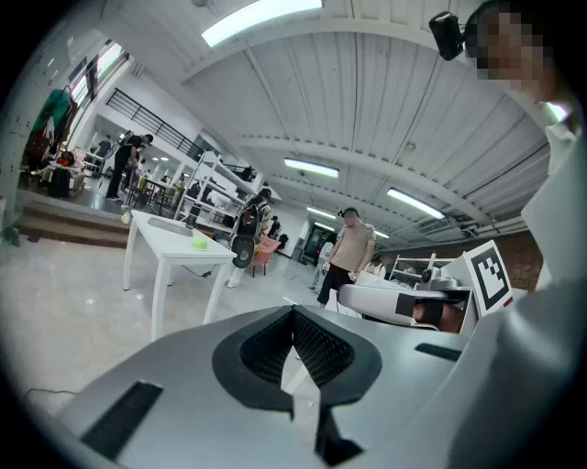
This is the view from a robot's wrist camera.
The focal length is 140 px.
Q: What is the distance between the camera and the vegetable at x=200, y=243?
[a] 79 cm
[b] 150 cm
[c] 285 cm
[d] 540 cm
A: a
Q: What's the depth to the point at x=309, y=112?
[a] 263 cm
[b] 166 cm
A: b
Q: Let me know the depth of the point at x=377, y=208.
[a] 107 cm
[b] 363 cm
[c] 667 cm
[d] 198 cm
A: b
Q: Could you estimate how far the point at x=193, y=231 is from the camera?
[a] 111 cm
[b] 226 cm
[c] 944 cm
[d] 462 cm
A: a
Q: If you stretched a string from the point at x=184, y=284 straight to the vegetable at x=200, y=243, how long would it be?
[a] 228 cm
[b] 116 cm
A: b
